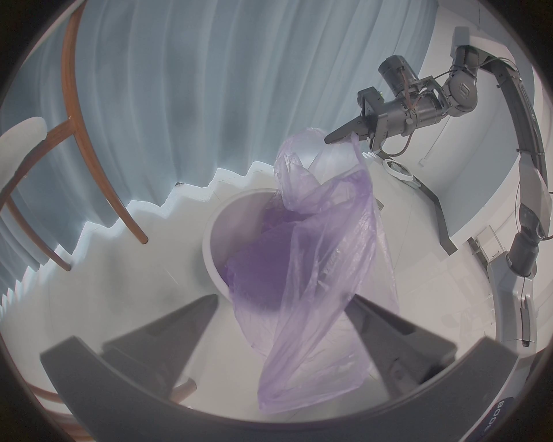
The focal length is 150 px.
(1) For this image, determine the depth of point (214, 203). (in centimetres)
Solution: 56.1 centimetres
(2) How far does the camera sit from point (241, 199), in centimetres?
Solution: 26.5 centimetres
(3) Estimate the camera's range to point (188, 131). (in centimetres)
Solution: 37.8 centimetres
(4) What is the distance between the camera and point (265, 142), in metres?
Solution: 0.663 metres
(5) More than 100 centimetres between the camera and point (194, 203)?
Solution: no
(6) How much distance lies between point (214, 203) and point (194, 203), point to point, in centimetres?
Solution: 7.9 centimetres
